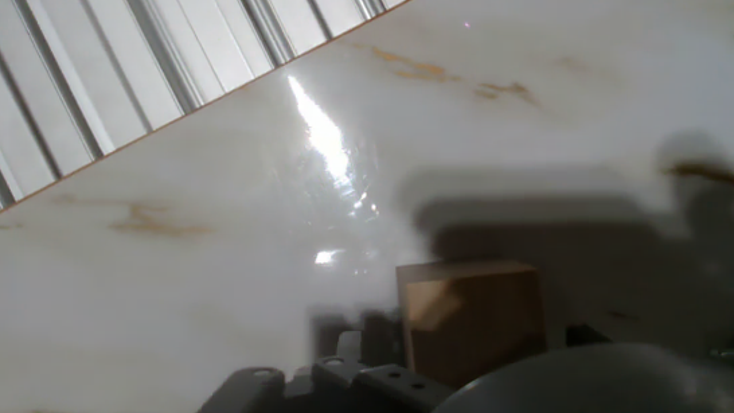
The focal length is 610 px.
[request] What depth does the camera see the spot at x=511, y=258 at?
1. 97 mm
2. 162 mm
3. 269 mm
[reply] 3
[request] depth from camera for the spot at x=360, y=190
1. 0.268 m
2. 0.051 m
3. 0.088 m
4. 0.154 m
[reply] 1
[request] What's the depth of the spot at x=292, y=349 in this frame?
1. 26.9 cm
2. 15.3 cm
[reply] 1
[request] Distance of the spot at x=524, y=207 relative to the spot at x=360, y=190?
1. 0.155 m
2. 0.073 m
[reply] 2
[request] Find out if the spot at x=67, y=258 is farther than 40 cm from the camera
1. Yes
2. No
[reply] 2
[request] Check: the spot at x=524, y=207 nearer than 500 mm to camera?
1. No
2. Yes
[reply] 2
